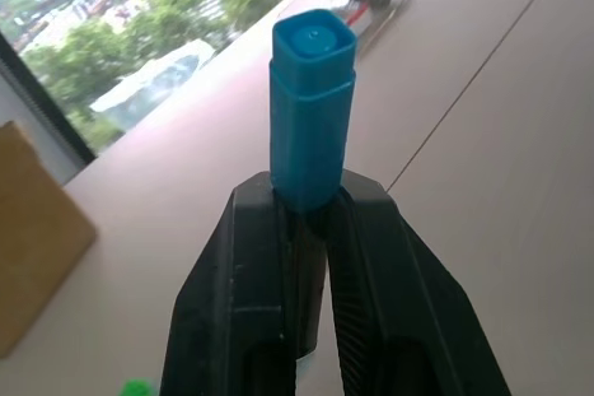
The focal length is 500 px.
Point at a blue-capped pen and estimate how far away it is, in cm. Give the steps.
Location: (310, 108)
Endpoints: (306, 212), (314, 10)
Size in pixels = sqrt((314 - 306)**2 + (212 - 10)**2) = 202 px
Real size ~ 3.2 cm
Distance from the camera = focal length * real size / size in pixels = 500 * 3.2 / 202 = 7.9 cm
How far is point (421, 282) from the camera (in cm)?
6.5
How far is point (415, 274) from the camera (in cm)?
6.6
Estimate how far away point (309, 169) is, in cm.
7.8
